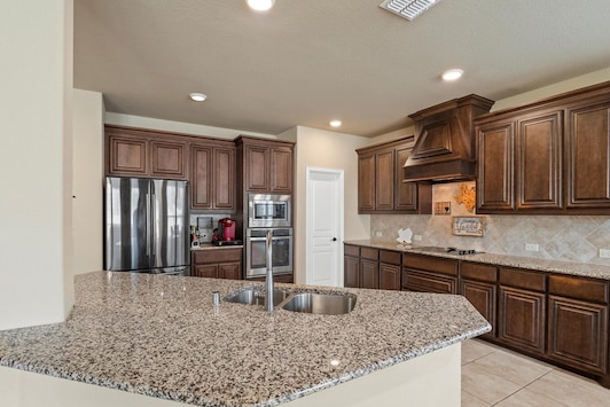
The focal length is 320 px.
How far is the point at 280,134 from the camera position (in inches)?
212

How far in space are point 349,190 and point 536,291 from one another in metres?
3.01

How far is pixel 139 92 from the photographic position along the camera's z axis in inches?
138

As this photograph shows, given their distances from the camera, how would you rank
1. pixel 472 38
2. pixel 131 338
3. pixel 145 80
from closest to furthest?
pixel 131 338
pixel 472 38
pixel 145 80

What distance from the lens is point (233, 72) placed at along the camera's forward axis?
9.98ft

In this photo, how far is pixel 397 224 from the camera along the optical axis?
5025mm

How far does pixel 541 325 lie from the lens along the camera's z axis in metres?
2.80

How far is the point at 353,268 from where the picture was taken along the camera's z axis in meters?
4.99

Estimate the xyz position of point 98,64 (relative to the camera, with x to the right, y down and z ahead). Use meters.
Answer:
(-1.82, -1.22, 2.84)

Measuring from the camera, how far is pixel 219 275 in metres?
4.33

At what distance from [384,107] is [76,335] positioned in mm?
3772

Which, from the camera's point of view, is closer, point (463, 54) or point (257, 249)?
point (463, 54)

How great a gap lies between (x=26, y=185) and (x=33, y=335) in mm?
578

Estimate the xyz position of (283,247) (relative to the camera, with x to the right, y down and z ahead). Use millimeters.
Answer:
(-312, 645, 4726)

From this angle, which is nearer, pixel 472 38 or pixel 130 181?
pixel 472 38

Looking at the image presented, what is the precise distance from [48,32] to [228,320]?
1.39 metres

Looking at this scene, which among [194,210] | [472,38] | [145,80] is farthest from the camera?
[194,210]

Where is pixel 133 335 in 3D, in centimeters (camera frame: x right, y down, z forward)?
(-64, 49, 120)

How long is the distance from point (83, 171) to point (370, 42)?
3128 mm

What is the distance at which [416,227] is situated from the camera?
15.4 ft

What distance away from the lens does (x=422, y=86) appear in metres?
3.33

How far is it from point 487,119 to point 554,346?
89.4 inches

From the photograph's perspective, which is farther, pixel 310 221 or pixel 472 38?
pixel 310 221
